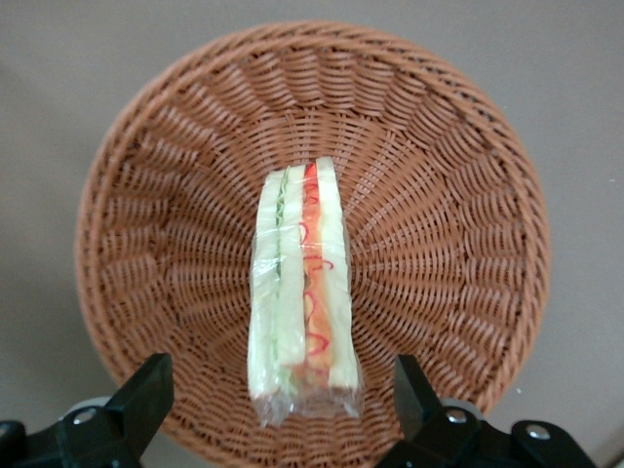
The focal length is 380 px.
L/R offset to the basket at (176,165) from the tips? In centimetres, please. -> 8.1 centimetres to the left, roughly.
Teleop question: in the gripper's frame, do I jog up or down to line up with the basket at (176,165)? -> Go up.
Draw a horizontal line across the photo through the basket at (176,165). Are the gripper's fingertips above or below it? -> The gripper's fingertips appear below the basket at (176,165) in the photo.
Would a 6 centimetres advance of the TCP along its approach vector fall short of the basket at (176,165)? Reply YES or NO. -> YES
